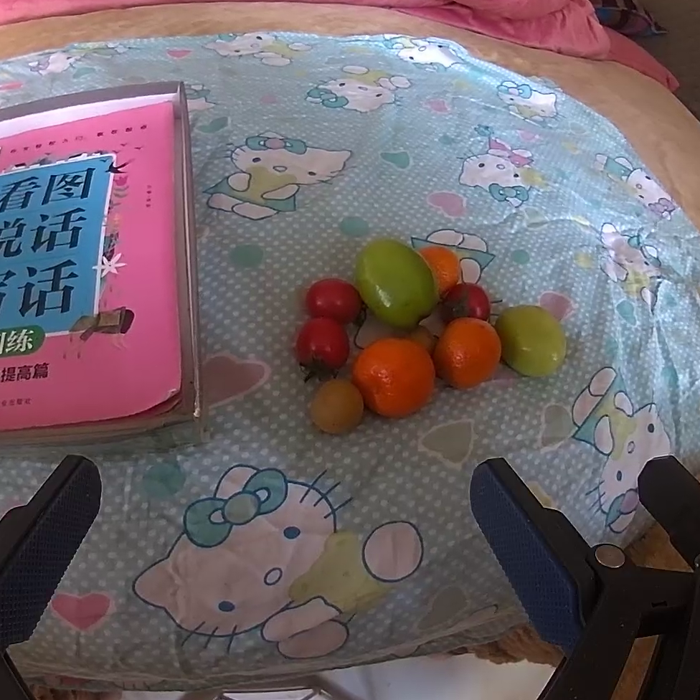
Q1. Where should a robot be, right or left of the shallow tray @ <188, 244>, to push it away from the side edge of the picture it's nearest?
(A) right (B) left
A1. B

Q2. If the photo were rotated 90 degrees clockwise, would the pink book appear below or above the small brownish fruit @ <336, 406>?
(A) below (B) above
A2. B

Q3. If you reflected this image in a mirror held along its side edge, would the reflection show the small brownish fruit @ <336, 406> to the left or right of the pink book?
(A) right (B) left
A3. B

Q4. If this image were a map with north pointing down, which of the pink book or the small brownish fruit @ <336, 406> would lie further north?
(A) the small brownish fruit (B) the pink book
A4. A

